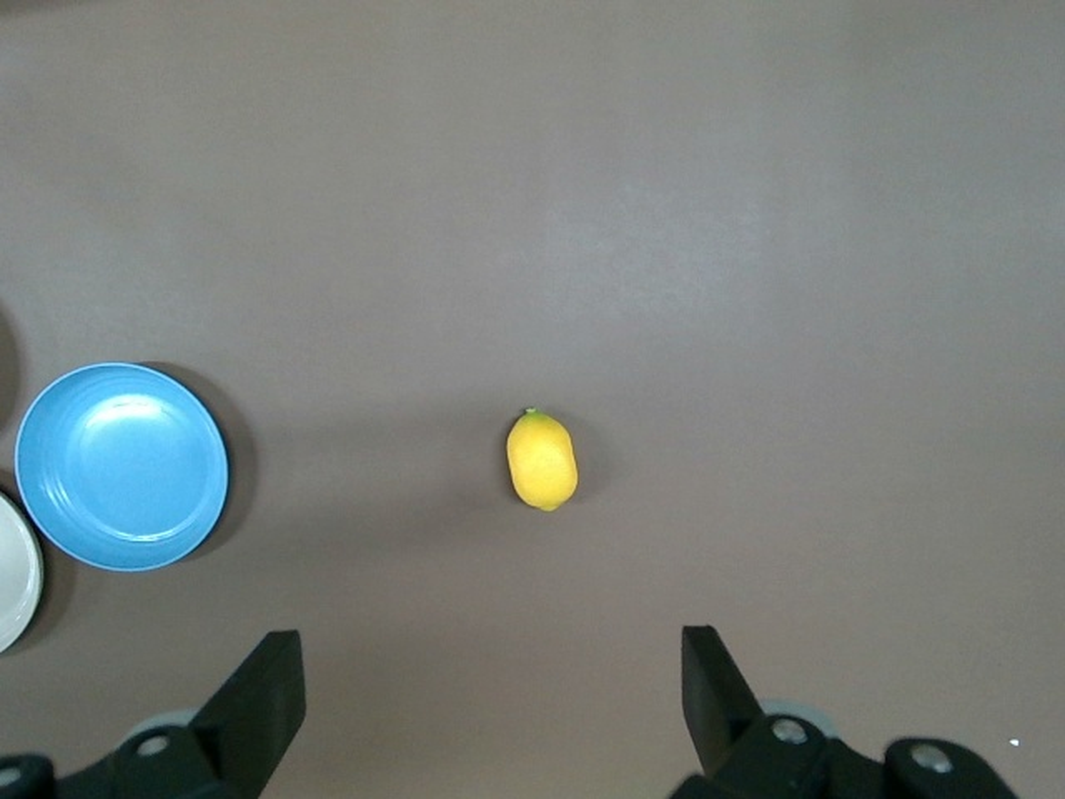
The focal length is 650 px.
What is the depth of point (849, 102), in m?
0.570
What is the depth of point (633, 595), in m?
0.628
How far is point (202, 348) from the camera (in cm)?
60.5
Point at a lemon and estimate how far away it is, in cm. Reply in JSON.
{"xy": [541, 458], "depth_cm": 56.3}
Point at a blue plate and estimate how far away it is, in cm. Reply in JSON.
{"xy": [120, 453], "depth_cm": 60.9}
